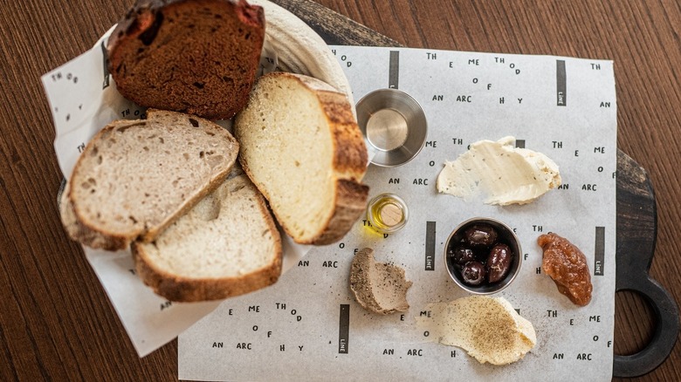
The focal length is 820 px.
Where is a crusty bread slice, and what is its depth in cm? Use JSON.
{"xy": [143, 177], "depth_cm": 57.3}
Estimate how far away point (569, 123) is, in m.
0.700
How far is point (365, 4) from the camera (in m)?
0.695
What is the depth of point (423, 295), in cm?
69.3
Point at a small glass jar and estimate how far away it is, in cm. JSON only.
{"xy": [387, 213], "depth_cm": 67.0}
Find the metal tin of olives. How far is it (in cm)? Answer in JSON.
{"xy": [483, 255], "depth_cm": 67.7}
